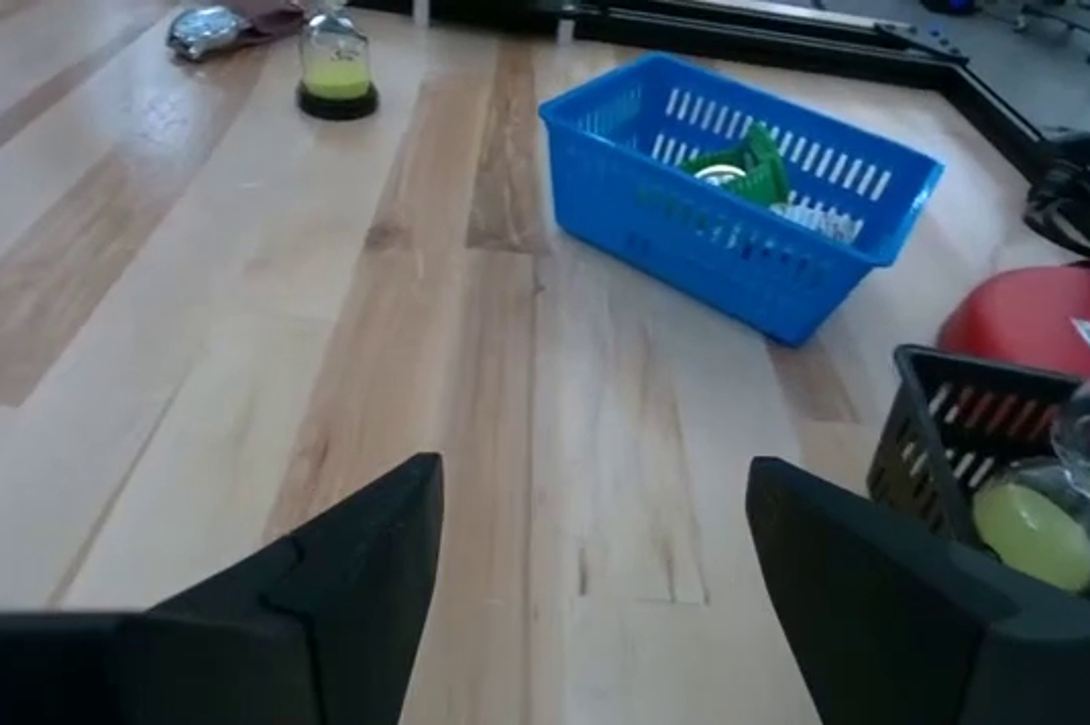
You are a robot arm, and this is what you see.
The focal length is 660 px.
(1) How far off is the blue bin at (659, 113) from whoever took this picture? (in mm) Return JSON.
Solution: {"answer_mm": 352}
(2) Estimate the blue bin at (659, 113)'s real width, not how big it looks in the image. (in mm) Return JSON.
Solution: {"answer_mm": 150}
